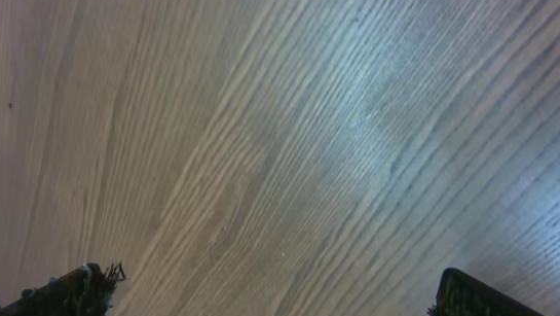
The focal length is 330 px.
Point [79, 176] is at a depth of 45.2 centimetres.
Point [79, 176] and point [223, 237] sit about 23.6 centimetres from each other.
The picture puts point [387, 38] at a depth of 25.2 centimetres.
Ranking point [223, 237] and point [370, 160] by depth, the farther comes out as point [223, 237].
